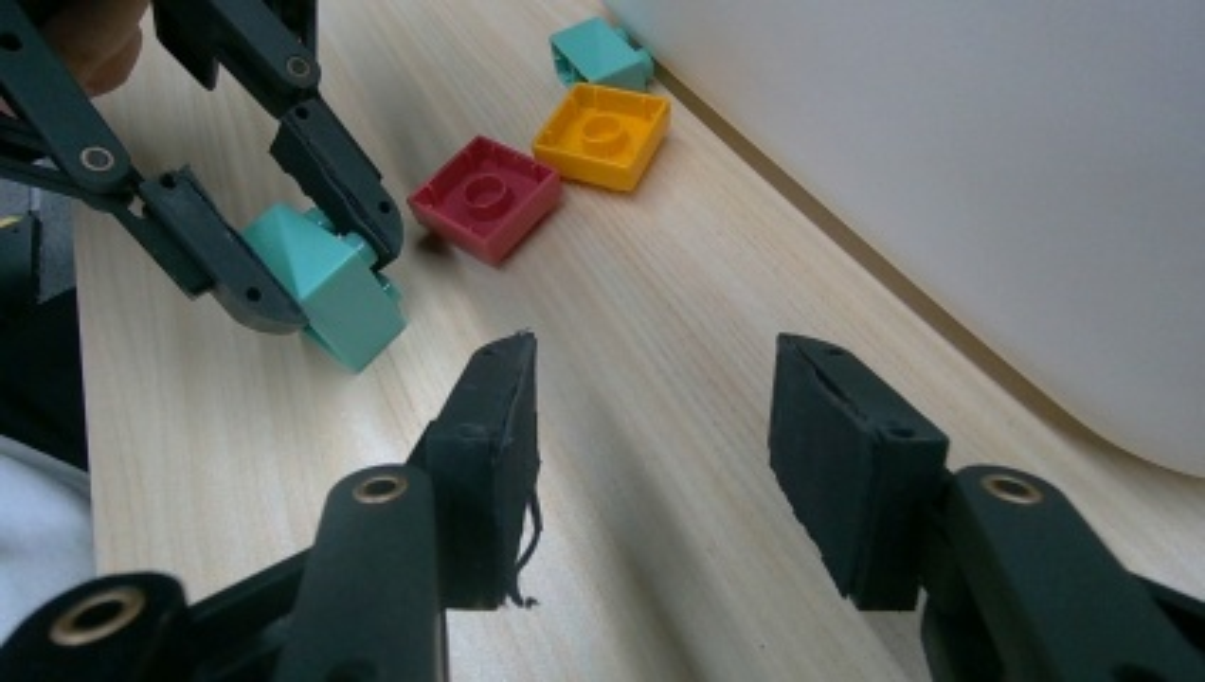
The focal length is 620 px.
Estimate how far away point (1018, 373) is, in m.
0.140
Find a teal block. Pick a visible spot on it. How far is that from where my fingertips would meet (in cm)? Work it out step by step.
Where the fingertips would meet: at (650, 376), depth ≈ 11.2 cm
Teal block: at (319, 262), depth ≈ 14.2 cm
Ahead = object depth - fingertip depth = 14.2 - 11.2 = 3.0 cm
Right of the fingertips ≈ -7.4 cm
Down from the fingertips ≈ -2.4 cm
Total distance = √(ahead² + right² + down²) = √(3.0² + (-7.4)² + (-2.4)²) = 8.3 cm
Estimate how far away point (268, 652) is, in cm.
6.4
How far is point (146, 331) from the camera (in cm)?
17.8
